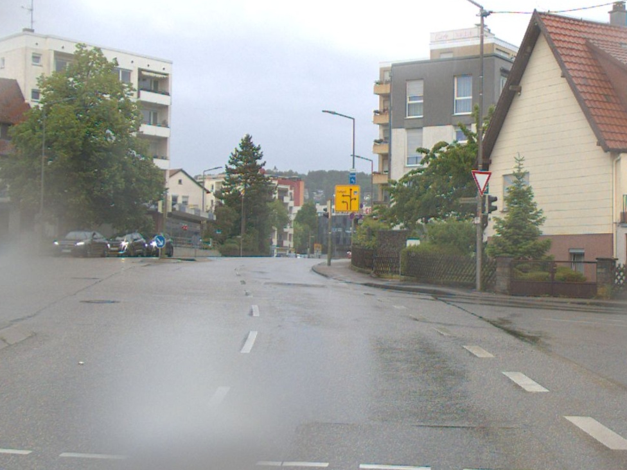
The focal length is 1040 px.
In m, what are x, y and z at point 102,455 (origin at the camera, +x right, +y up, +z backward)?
(-1.47, -1.48, -7.47)

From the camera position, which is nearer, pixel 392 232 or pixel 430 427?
pixel 430 427

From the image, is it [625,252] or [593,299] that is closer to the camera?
[593,299]

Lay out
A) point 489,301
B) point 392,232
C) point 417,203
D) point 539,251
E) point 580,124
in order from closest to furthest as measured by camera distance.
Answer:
point 489,301 → point 539,251 → point 580,124 → point 417,203 → point 392,232

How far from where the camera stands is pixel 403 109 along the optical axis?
6486 centimetres

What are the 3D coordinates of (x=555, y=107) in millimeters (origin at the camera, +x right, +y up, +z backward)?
(8252, 4157, -34850)

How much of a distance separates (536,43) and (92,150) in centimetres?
4371

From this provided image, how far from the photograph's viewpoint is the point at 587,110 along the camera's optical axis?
32.5 m

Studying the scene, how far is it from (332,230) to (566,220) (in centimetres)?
2947

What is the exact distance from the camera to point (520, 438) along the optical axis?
808 centimetres

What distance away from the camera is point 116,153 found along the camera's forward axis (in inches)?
2925

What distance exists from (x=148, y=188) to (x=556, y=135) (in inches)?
1890

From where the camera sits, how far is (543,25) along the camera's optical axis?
34874 millimetres

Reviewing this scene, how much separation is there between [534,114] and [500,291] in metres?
7.98

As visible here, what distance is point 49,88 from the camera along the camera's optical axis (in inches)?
2924

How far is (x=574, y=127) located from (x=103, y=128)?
149 ft

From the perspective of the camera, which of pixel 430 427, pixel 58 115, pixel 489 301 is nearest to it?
pixel 430 427

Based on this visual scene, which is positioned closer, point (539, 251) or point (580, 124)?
point (539, 251)

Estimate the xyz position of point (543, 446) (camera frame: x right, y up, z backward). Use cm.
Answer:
(176, -155, -781)

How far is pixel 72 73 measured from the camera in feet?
249

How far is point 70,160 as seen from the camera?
7201 cm

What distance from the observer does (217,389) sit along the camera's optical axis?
34.7 ft

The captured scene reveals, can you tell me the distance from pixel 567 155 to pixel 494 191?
14.7 ft
